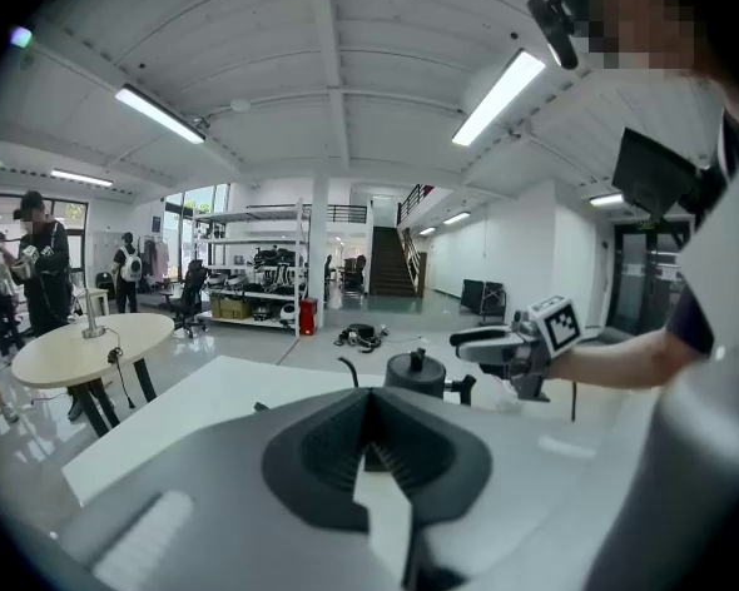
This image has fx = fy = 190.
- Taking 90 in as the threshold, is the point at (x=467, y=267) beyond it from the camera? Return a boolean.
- true
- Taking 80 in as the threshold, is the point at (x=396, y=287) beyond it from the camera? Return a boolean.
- true
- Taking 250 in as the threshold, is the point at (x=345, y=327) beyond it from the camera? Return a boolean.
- false
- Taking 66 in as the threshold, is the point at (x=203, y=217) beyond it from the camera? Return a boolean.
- true
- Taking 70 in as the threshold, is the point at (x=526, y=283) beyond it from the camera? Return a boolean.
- true
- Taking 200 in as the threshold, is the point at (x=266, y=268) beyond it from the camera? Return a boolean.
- false
